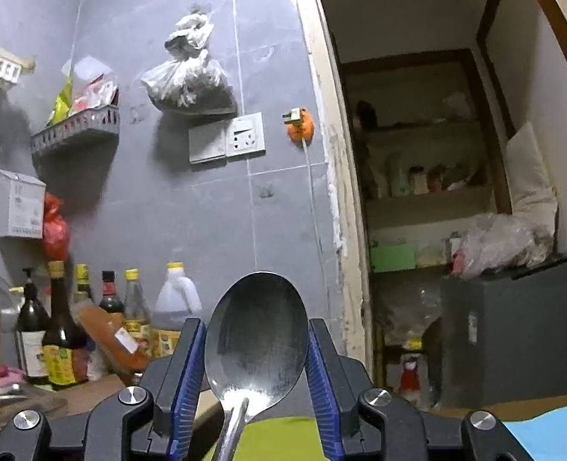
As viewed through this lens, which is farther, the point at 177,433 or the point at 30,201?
the point at 30,201

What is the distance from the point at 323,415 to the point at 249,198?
0.65 metres

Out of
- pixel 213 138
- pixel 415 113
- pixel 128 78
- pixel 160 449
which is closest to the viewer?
pixel 160 449

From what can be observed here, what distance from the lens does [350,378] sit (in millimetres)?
89

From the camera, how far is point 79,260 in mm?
829

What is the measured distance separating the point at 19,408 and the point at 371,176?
186.6 centimetres

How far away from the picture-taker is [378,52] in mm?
1923

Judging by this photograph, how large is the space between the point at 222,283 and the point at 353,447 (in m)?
0.67

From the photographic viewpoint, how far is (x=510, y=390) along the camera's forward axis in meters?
0.85

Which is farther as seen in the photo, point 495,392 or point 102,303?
point 495,392

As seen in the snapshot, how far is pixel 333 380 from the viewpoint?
88mm

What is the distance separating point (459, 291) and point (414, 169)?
934 millimetres

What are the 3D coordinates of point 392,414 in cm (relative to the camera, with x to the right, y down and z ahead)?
(2.6, 4.2, 7.3)

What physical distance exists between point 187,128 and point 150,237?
26.2 cm

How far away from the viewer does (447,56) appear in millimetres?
1792

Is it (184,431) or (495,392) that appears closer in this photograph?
(184,431)

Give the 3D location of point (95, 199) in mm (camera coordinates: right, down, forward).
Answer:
(-480, -81, 829)

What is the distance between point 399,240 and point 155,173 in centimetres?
147.4

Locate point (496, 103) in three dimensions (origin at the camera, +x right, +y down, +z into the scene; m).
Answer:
(1.182, -0.688, 1.625)

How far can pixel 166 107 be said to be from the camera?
2.288 ft

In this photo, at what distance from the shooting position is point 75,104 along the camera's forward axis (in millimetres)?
773

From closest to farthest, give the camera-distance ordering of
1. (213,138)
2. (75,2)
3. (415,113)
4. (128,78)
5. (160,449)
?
(160,449)
(213,138)
(128,78)
(75,2)
(415,113)

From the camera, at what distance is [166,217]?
0.77m
